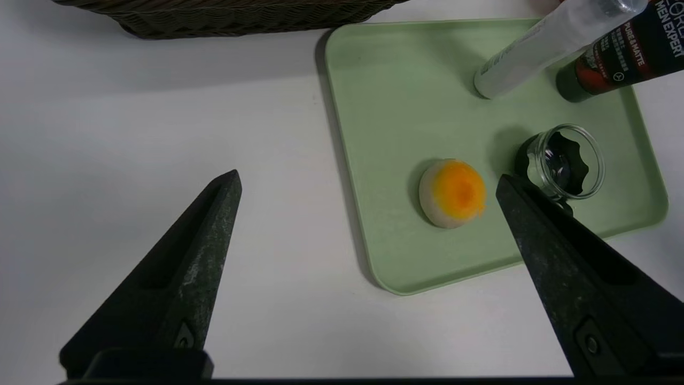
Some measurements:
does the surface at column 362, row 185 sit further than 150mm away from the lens Yes
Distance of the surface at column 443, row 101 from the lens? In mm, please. Roughly 364mm.
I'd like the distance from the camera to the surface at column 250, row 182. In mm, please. Roughly 304mm.
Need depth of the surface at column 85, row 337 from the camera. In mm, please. 64mm.
